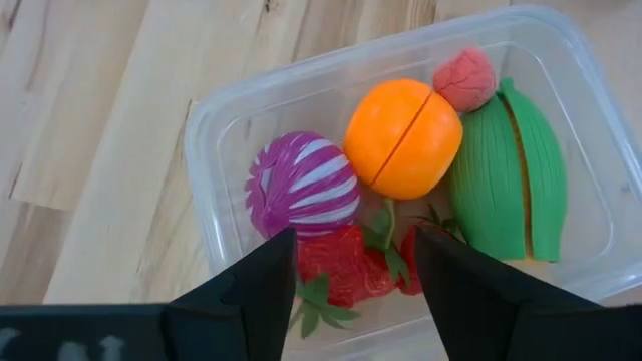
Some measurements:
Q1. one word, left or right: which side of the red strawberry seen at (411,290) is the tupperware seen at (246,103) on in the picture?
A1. left

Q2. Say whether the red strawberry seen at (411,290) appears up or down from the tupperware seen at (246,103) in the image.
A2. down

